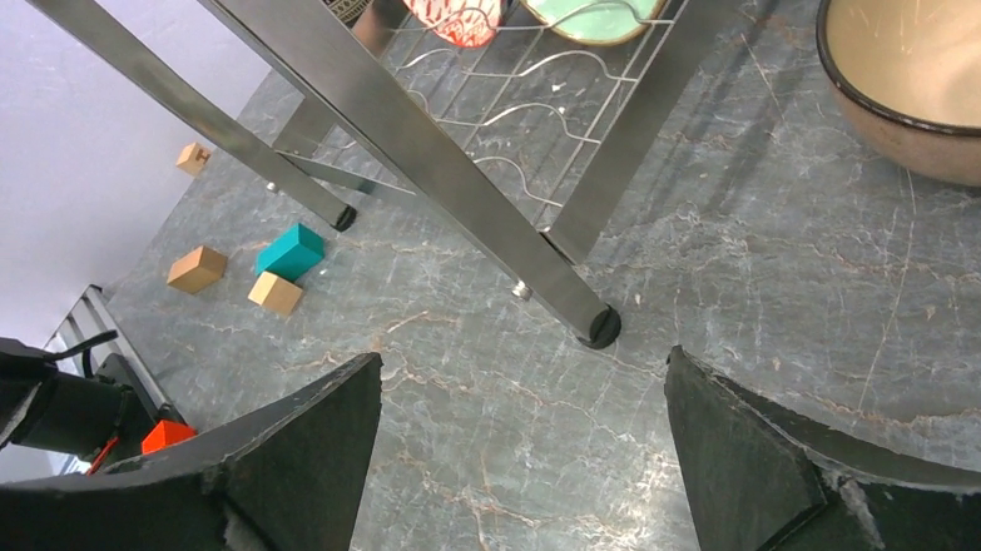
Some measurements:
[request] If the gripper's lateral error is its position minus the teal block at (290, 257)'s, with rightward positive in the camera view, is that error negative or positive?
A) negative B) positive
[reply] B) positive
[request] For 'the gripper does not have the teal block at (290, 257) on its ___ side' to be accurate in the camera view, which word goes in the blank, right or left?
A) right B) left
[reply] A) right
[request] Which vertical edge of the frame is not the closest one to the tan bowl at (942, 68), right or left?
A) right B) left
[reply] B) left
